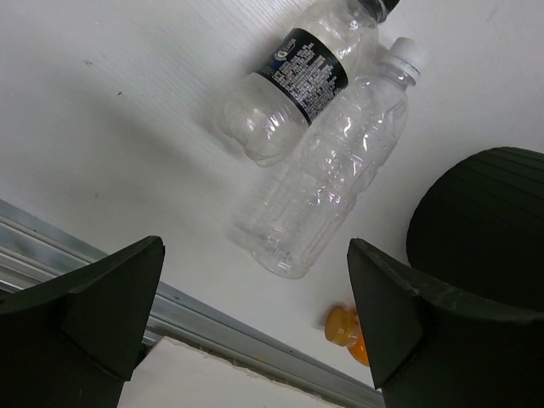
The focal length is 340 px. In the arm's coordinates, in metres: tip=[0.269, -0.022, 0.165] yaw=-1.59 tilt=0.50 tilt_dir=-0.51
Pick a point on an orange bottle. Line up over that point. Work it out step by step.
Orange bottle: at (342, 326)
Going straight down, the gripper lands at: (215, 149)
Gap right in the picture ~ 0.127 m
Gap up in the picture ~ -0.206 m
Picture right, in the arm's axes = (cos(yaw), sin(yaw)) = (cos(-1.59), sin(-1.59)) = (-0.019, -1.000)
Picture up, in the arm's axes = (-sin(yaw), cos(yaw)) = (1.000, -0.019)
Move = gap right * picture right + gap up * picture up = 0.127 * (-0.019, -1.000) + (-0.206) * (1.000, -0.019) = (-0.208, -0.123) m
Target = tip + move = (0.269, -0.022) + (-0.208, -0.123) = (0.061, -0.145) m
Length of the move = sqrt((-0.208)**2 + (-0.123)**2) = 0.242 m
Lined up before the move (within 0.02 m)? 0.242 >= 0.02, so no
